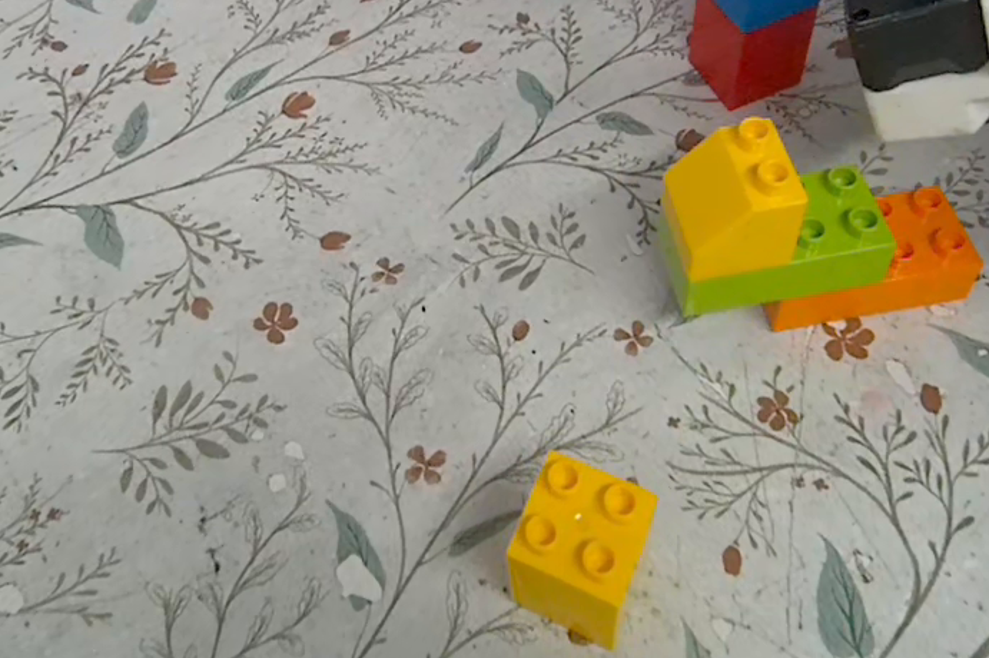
<question>If the arm must grab whichever item is horizontally nearer the left edge of the image, which does it take, the yellow brick located at <591, 514> or the orange brick located at <935, 258>?</question>
<answer>the yellow brick</answer>
<question>In the camera image, which one lacks the other on its left side: the orange brick located at <935, 258> or the yellow brick located at <591, 514>?</question>
<answer>the yellow brick</answer>
